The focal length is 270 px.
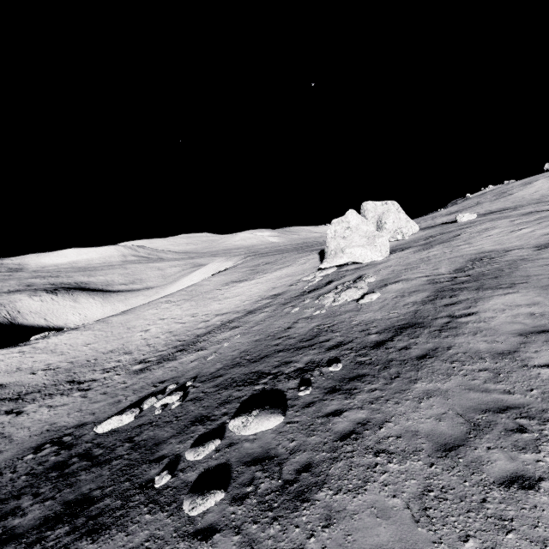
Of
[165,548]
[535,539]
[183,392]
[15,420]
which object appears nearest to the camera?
[535,539]

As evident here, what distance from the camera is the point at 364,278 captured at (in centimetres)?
2089

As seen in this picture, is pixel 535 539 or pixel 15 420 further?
pixel 15 420

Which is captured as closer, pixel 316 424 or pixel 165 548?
pixel 165 548

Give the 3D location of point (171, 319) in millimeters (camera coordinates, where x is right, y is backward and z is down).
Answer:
(-13700, -36688, 6019)

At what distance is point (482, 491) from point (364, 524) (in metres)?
2.09

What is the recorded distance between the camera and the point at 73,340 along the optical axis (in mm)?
37250

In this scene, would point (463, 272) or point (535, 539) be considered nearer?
point (535, 539)

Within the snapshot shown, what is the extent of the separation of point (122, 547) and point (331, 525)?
15.8ft

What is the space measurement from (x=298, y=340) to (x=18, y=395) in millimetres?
26880

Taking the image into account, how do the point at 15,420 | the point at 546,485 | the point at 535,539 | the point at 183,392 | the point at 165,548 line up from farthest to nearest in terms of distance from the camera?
the point at 15,420, the point at 183,392, the point at 165,548, the point at 546,485, the point at 535,539

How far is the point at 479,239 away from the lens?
2333 centimetres

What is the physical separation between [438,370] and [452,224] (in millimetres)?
37951

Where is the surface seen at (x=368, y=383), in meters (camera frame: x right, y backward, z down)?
(3.06, -8.95, 3.54)

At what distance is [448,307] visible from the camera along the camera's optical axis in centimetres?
1238

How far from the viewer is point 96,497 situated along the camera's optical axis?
826 cm

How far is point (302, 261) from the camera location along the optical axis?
45000mm

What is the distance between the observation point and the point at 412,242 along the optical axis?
32.1 m

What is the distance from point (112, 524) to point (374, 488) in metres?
6.53

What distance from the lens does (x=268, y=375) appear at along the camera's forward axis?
1238cm

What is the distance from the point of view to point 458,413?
6.46 metres

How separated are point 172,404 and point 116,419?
2732 millimetres

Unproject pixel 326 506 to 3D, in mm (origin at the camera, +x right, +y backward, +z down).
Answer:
(999, -5285, 4468)
